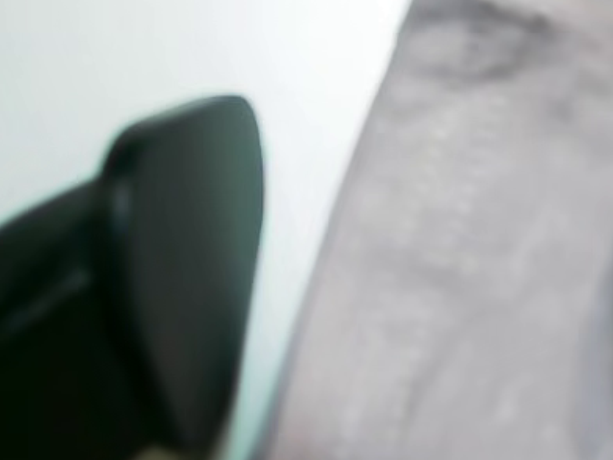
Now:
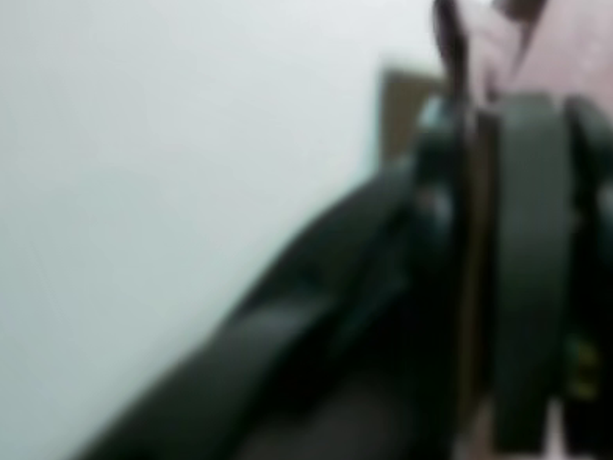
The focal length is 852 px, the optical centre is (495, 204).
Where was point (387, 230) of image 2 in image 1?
on the gripper
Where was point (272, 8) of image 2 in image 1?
out of view
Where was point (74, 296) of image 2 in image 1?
out of view
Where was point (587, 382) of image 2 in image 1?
on the gripper
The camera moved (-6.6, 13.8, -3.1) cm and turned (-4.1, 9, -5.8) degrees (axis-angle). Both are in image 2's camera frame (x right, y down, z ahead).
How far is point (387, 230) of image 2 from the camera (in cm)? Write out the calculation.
In image 1: it moves with the camera, so can't triangulate
Estimated depth ~ 9.5 cm
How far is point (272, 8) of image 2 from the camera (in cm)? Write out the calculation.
In image 1: out of view, so can't triangulate
Estimated depth ~ 13.9 cm
